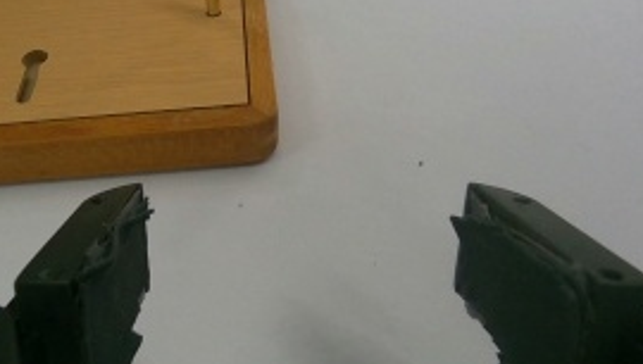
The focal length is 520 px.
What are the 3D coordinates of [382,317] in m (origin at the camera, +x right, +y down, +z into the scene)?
(0.017, 0.039, 0.149)

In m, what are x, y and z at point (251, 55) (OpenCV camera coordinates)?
(-0.025, -0.045, 0.183)

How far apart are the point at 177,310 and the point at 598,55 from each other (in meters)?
0.193

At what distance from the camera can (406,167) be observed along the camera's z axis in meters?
0.183

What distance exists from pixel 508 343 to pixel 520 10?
0.195 m

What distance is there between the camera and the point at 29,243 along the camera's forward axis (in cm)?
15.7

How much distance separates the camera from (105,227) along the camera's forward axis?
0.078m

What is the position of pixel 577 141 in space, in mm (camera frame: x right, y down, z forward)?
(89, -14, 194)

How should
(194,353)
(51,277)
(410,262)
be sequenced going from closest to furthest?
(51,277)
(194,353)
(410,262)

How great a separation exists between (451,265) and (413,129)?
0.183ft

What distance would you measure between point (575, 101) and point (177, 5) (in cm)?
15.7

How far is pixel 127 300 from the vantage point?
8.1 centimetres

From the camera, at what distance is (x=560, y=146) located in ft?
0.632

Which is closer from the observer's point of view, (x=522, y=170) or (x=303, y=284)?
(x=303, y=284)

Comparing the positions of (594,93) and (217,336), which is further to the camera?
(594,93)

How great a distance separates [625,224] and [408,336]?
8.1 centimetres

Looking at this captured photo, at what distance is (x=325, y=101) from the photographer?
0.202 m

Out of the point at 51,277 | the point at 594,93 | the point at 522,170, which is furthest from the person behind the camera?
the point at 594,93

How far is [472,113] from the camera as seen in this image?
201 mm

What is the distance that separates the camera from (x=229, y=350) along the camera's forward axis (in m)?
0.141

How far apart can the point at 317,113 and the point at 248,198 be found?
0.153 ft

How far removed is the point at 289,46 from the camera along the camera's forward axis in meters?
0.222
